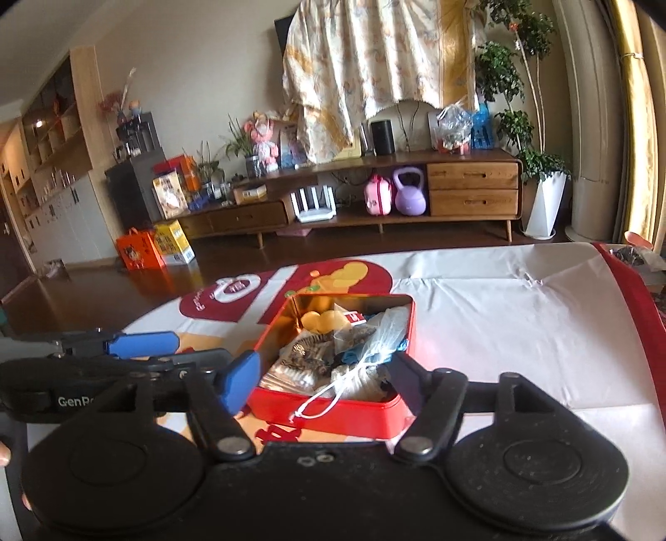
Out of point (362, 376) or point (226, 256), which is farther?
point (226, 256)

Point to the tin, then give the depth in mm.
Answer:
(333,420), 296 mm

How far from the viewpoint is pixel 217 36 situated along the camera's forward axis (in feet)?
5.159

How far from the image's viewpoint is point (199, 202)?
6.978 ft

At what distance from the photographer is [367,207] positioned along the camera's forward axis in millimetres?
1712

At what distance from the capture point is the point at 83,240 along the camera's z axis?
266.0 centimetres

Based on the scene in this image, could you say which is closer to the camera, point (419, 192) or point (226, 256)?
point (419, 192)

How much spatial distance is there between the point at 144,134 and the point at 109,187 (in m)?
0.556

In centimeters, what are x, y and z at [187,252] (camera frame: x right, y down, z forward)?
(-104.7, -23.6, 215.9)

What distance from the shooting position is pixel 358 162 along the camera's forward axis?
1672 millimetres

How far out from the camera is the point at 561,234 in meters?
1.476

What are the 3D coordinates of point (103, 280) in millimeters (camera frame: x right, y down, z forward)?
(-2056, -29, 2328)

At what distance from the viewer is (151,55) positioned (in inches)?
67.51

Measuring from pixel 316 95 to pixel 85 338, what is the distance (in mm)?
1837

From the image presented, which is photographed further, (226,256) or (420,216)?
(226,256)

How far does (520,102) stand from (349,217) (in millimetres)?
1257

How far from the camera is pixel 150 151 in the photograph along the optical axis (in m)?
2.080

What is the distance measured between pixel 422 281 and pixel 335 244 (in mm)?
1383
